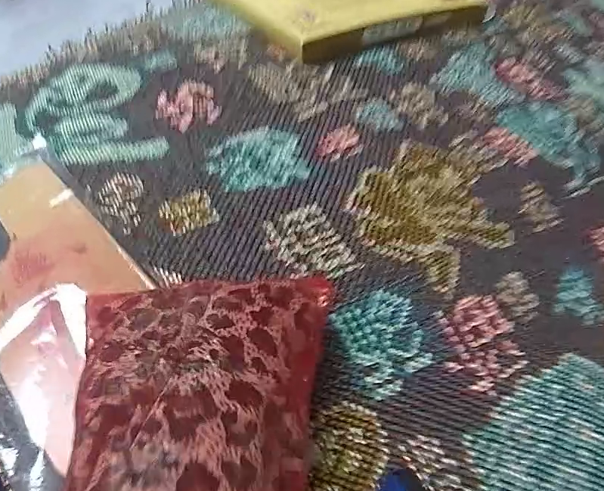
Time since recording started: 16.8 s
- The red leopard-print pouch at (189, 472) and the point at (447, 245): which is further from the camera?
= point at (447, 245)
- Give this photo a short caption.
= Items on a colourful patterned cloth
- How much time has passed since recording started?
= 16.8 s
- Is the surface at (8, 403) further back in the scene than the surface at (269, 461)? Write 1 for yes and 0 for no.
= 1
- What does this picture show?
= A red pouch with dark spots, a clear plastic-wrapped item and part of a yellow box lie on a dark woven cloth with colourful motifs.
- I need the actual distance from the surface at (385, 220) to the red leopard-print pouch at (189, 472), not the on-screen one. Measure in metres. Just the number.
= 0.152
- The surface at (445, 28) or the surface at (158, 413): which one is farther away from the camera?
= surface at (445, 28)
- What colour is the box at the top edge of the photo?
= Yellow
